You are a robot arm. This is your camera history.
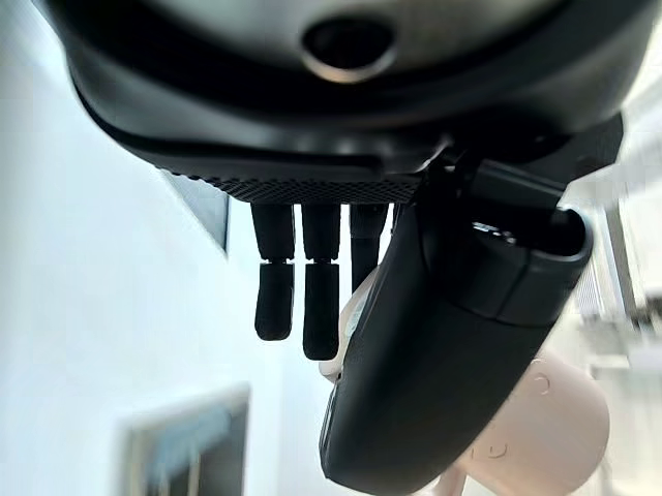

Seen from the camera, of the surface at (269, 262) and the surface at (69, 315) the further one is the surface at (69, 315).
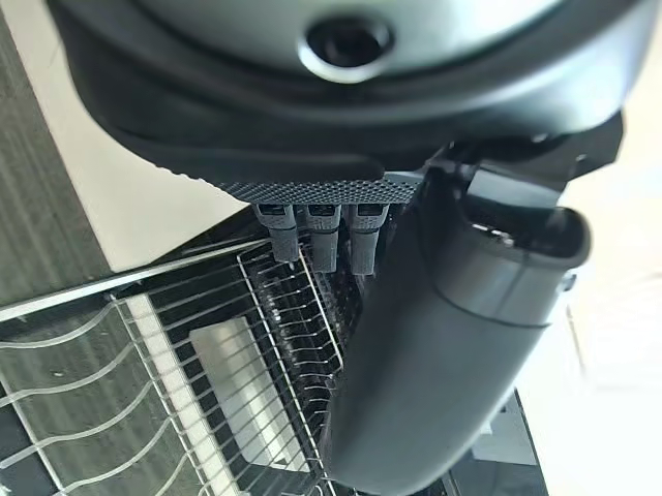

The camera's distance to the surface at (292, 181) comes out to 3 inches.
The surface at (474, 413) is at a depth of 3 inches.
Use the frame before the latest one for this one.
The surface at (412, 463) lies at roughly 3 inches from the camera.
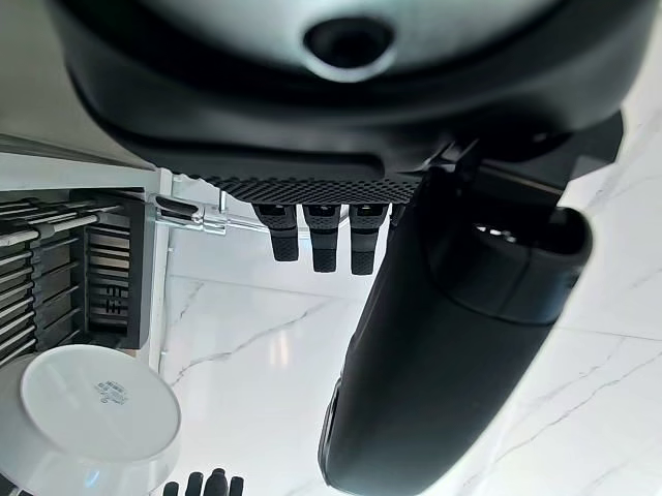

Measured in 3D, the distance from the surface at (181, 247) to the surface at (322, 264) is 19 inches.
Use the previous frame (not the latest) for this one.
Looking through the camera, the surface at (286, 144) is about 2 inches away.
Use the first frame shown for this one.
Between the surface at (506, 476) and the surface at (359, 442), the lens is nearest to the surface at (359, 442).
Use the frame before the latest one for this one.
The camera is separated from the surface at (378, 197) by 4 inches.
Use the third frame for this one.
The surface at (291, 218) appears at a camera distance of 6 inches.
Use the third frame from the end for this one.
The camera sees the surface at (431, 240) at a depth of 2 inches.
